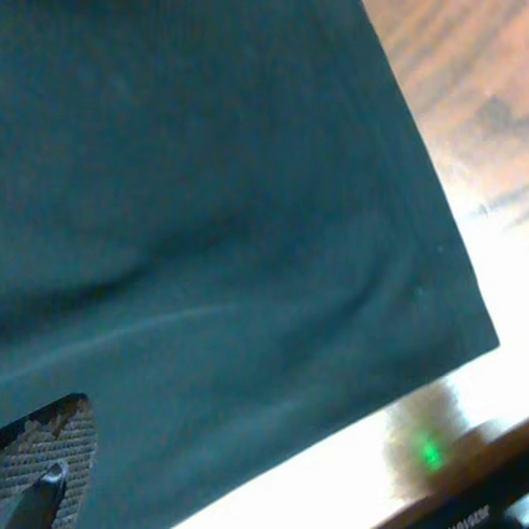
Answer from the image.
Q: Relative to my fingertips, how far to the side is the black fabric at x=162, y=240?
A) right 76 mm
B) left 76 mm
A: B
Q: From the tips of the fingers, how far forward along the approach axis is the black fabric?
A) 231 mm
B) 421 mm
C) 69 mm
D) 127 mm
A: D
